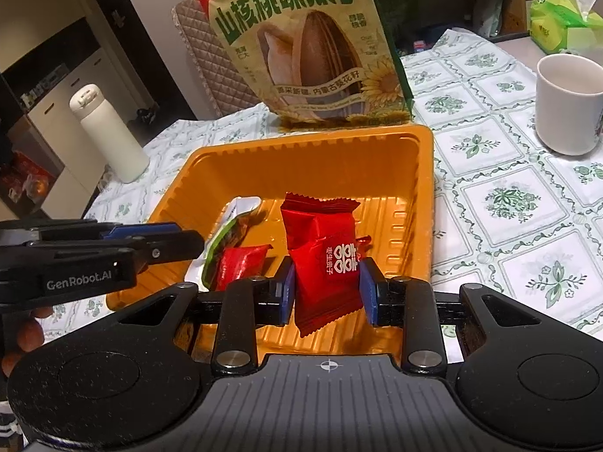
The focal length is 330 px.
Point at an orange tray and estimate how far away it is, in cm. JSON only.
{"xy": [381, 167], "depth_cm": 30.3}
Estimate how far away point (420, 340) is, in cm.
6.3
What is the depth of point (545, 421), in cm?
3.4
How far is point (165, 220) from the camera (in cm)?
31.5
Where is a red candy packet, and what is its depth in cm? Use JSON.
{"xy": [320, 230], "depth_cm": 13.5}
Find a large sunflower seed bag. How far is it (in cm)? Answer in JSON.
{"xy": [291, 11], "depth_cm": 30.2}
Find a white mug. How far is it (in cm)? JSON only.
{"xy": [561, 119], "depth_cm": 25.5}
